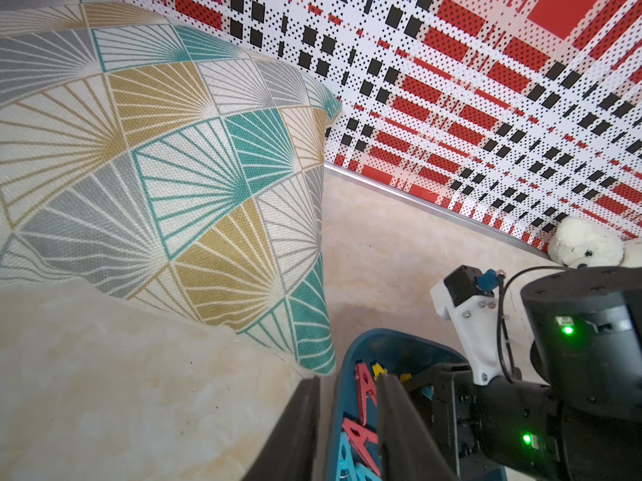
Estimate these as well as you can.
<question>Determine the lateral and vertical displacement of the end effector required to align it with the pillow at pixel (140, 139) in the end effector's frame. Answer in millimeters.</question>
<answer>It's 143 mm to the left and 60 mm up in the gripper's frame.</answer>
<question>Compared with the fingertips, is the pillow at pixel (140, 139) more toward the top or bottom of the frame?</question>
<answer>The pillow at pixel (140, 139) is closer to the top edge than the fingertips.</answer>
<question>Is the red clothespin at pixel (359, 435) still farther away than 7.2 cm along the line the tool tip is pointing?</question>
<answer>yes</answer>
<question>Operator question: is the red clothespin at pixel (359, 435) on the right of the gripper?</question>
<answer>yes</answer>
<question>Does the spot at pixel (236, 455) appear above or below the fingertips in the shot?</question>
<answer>The spot at pixel (236, 455) appears below the fingertips in the shot.</answer>
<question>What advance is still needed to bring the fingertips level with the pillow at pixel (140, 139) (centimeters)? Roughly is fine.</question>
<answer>Estimated 13 cm.</answer>
